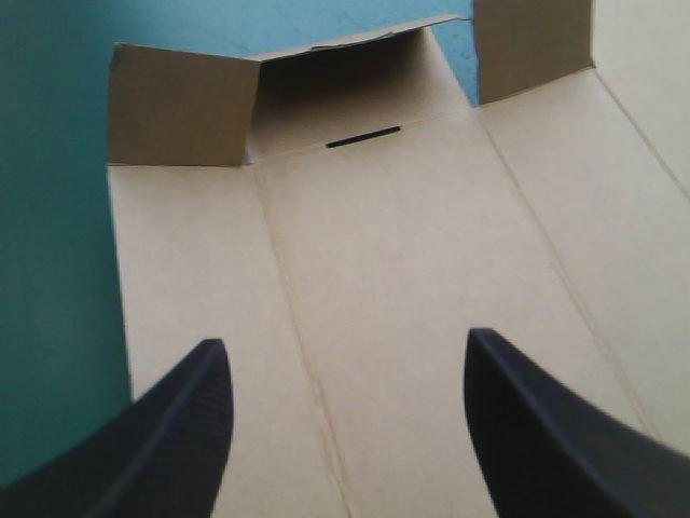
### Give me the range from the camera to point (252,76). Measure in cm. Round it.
Maybe 36 centimetres.

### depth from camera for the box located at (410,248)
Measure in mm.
The box located at (410,248) sits about 363 millimetres away.

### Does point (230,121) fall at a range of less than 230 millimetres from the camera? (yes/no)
No

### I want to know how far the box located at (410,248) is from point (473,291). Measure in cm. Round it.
Approximately 5 centimetres.

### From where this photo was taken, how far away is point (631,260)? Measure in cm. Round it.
Depth: 35 centimetres.

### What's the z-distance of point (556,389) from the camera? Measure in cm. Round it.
9 centimetres.

